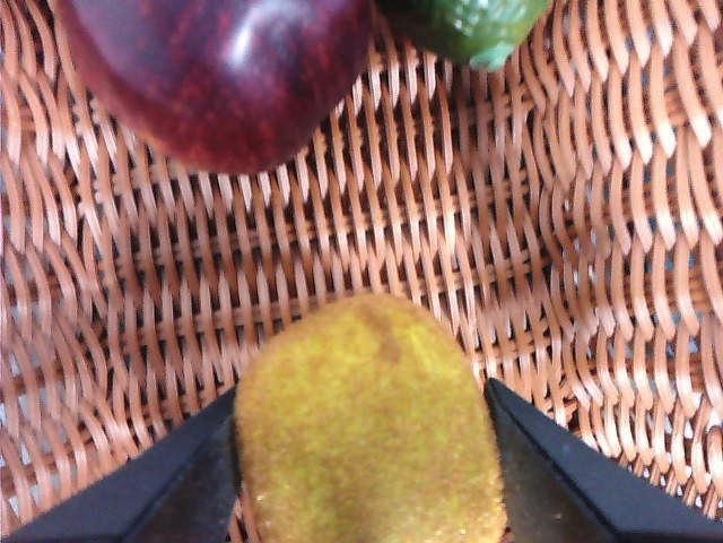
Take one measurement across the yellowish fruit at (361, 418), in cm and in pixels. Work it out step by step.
Real size ≈ 5.1 cm
Opposite edges: (235, 418), (490, 418)
Size in pixels = 490 - 235 = 255 px
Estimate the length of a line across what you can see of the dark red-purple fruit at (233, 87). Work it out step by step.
Real size ≈ 5.3 cm
Opposite edges: (87, 87), (350, 87)
Size in pixels = 350 - 87 = 263 px
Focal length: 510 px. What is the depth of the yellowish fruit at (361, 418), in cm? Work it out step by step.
Distance from the camera = focal length × real size / size in pixels = 510 × 5.1 / 255 = 10.2 cm
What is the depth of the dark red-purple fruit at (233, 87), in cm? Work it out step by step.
Distance from the camera = focal length × real size / size in pixels = 510 × 5.3 / 263 = 10.3 cm
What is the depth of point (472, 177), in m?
0.150
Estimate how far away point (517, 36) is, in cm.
11.5
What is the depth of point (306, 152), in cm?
14.7
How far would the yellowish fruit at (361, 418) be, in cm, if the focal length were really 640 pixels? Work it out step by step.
Distance from the camera = focal length × real size / size in pixels = 640 × 5.1 / 255 = 12.8 cm
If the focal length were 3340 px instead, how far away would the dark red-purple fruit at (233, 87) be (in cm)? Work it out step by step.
Distance from the camera = focal length × real size / size in pixels = 3340 × 5.3 / 263 = 67.3 cm
